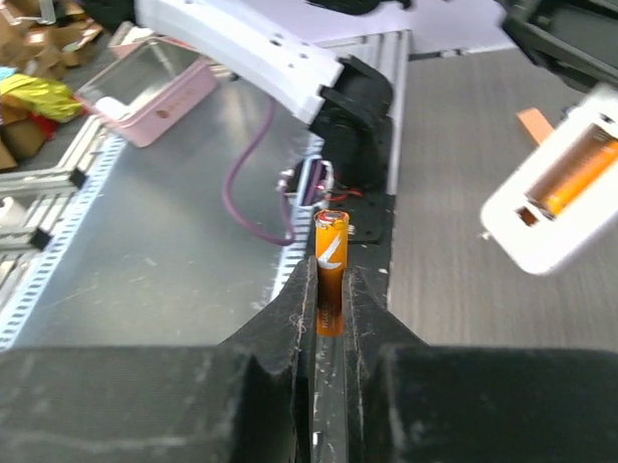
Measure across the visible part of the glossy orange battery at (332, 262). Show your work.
Actual size ≈ 4.0 cm
Edges: (332, 210), (332, 335)
Size in the image = 335 − 210 = 125 px
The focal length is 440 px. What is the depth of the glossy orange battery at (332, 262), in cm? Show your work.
Depth = focal length × actual size ÷ size in the image = 440 × 4.0 ÷ 125 = 14.1 cm
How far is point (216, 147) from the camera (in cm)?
66.0
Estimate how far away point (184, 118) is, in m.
0.725
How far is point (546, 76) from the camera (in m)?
0.571
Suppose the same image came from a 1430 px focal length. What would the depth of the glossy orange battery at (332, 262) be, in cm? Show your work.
Depth = focal length × actual size ÷ size in the image = 1430 × 4.0 ÷ 125 = 45.8 cm
